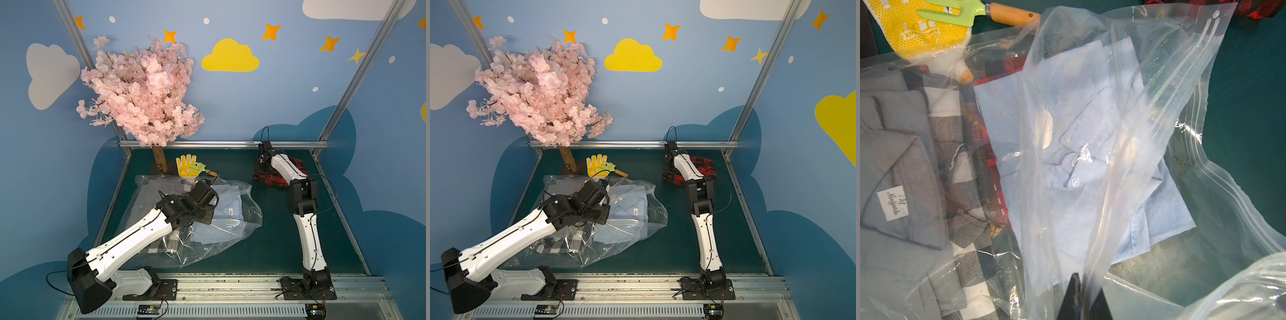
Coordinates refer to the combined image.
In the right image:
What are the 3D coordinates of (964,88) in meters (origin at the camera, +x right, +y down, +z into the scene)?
(-0.147, -0.091, 0.257)

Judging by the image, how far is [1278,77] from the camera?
12.51 inches

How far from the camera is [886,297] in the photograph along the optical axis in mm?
205

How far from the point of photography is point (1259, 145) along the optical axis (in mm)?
303

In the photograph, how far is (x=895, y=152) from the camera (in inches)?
8.50

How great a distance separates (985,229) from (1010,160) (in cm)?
8.4

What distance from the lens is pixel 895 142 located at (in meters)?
0.218

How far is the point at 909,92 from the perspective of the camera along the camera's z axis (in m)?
0.236

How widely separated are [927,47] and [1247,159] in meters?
0.554

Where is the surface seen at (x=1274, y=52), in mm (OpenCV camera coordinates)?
(392, -194, 322)

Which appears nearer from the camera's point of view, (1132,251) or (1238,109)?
(1132,251)

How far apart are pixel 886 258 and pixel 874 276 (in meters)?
0.022

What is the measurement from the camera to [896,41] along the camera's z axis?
0.284 metres

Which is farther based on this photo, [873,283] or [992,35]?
[992,35]

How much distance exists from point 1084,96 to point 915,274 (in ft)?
0.874

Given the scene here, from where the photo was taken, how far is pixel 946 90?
0.252 meters
